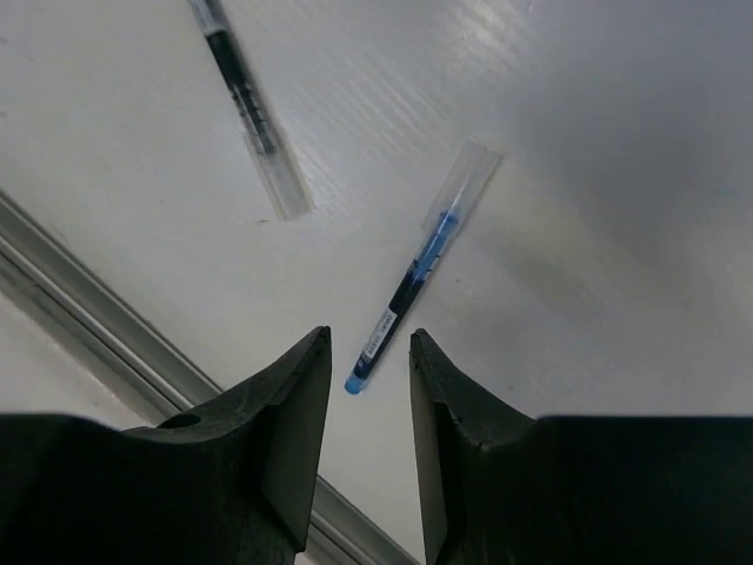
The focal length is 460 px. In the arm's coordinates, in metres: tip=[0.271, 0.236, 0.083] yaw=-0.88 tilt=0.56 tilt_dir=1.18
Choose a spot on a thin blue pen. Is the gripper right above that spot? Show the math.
Thin blue pen: pixel (472, 171)
Where the gripper would land: (417, 267)
Error right in the image ≈ 0.021 m
Error up in the image ≈ 0.043 m
Image right, in the arm's axes = (cos(yaw), sin(yaw)) = (cos(-0.88), sin(-0.88)) = (0.637, -0.771)
Image up, in the arm's axes = (-sin(yaw), cos(yaw)) = (0.771, 0.637)
Move = error right · image right + error up · image up = 0.021 · (0.637, -0.771) + 0.043 · (0.771, 0.637) = (0.047, 0.011) m
Target = tip + move = (0.271, 0.236) + (0.047, 0.011) = (0.318, 0.247) m
Distance to move = √(0.047² + 0.011²) = 0.048 m
Lined up (within 0.02 m)? 0.048 ≥ 0.02, so no
